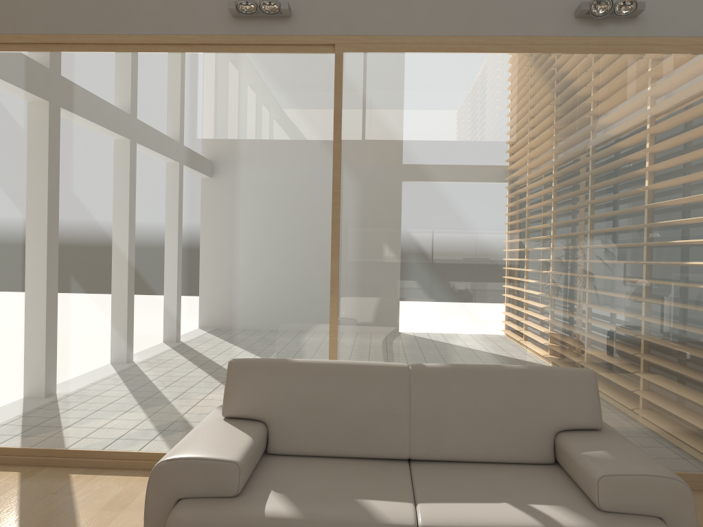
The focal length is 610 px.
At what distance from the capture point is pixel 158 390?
3.81 meters

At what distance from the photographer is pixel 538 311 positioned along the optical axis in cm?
367

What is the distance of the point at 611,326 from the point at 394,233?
1.41m

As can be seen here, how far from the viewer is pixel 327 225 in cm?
375

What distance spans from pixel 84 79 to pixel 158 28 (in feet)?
1.87

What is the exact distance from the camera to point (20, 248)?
3840 mm

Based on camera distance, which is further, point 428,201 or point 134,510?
point 428,201

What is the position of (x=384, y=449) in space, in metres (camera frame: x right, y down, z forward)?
(0.15, 0.85, 2.77)

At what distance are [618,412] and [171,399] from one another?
273cm

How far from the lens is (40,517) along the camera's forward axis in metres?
3.09

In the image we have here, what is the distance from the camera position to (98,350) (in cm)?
382

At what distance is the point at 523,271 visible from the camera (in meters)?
3.67

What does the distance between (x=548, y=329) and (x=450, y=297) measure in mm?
616

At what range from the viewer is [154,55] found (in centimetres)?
379

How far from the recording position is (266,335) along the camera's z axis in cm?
378

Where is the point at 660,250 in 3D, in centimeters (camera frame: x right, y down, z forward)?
(185, -8, 364)

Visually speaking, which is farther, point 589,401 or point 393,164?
point 393,164

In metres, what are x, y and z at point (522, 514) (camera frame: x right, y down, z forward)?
(0.63, 0.92, 2.23)

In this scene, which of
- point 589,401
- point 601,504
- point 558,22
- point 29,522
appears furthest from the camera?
point 558,22

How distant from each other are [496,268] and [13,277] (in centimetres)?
301

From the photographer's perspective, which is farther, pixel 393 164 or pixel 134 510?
pixel 393 164

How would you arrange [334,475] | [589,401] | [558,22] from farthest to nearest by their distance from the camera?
[558,22], [589,401], [334,475]

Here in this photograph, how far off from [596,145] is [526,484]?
6.93ft
